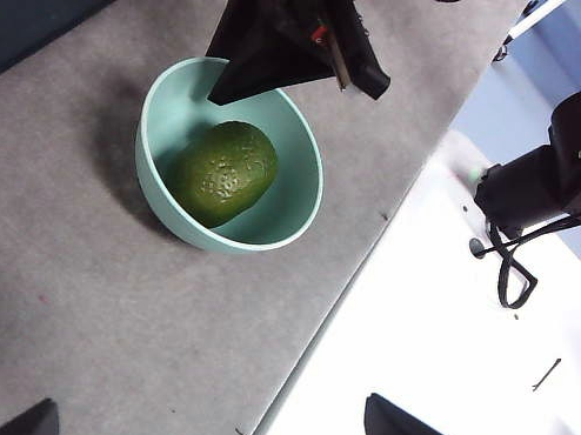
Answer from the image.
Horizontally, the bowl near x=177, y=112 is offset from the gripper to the left.
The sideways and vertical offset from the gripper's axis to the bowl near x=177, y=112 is 2.4 cm to the left and 5.4 cm up.
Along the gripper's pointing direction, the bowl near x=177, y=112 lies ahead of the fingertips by 24.6 cm.
